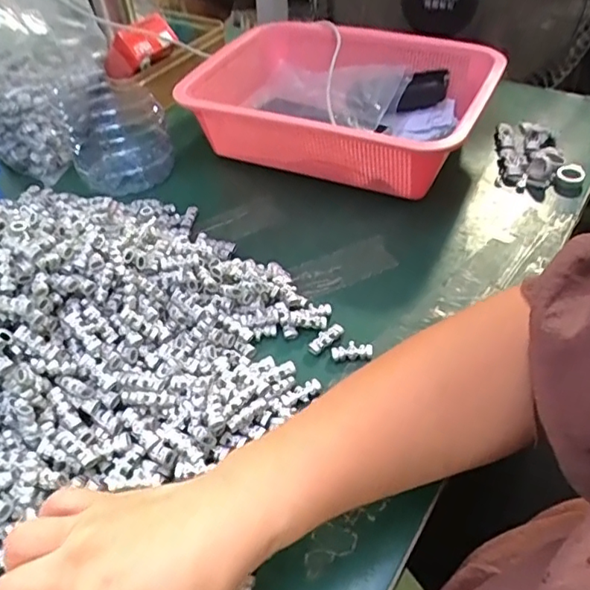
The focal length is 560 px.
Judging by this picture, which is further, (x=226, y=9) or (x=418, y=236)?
(x=226, y=9)

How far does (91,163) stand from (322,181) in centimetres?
23.7

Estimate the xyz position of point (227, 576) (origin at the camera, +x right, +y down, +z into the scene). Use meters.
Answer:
(-0.030, 0.126, 0.249)

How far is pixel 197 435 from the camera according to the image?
36.3 centimetres

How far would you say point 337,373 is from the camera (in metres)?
0.412

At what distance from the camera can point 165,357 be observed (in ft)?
1.315

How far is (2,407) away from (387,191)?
375 mm

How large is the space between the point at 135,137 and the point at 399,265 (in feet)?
1.118

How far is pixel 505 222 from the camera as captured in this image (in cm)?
52.2

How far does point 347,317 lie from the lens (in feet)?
1.444

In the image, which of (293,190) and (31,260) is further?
(293,190)

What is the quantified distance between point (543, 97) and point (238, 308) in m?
0.490

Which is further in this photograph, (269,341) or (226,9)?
(226,9)

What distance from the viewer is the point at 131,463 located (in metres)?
0.352

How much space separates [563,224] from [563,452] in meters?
0.304

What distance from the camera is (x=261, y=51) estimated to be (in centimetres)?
64.3

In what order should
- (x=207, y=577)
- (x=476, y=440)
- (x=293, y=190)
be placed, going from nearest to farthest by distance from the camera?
(x=207, y=577)
(x=476, y=440)
(x=293, y=190)

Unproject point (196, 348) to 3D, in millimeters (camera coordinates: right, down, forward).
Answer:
(-73, 39, 411)

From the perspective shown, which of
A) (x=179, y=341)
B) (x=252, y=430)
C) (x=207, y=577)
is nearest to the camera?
(x=207, y=577)

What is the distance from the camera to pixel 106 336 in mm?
401

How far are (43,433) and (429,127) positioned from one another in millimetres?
464

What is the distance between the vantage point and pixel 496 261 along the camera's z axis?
1.592ft

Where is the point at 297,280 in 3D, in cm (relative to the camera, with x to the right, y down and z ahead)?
(0.2, -1.2, 47.6)
